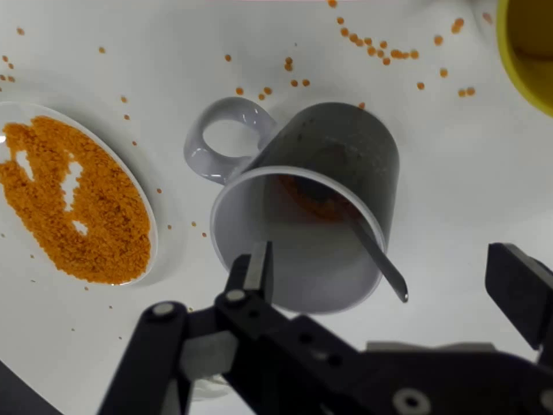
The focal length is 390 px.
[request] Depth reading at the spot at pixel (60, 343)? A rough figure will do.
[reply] 551 millimeters
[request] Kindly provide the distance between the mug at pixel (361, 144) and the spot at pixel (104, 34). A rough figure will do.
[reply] 197 millimeters
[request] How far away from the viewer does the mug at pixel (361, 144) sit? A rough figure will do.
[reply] 208 millimeters
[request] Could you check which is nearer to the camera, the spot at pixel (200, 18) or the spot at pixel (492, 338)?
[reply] the spot at pixel (200, 18)
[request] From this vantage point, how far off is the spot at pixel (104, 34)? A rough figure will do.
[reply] 279 millimeters
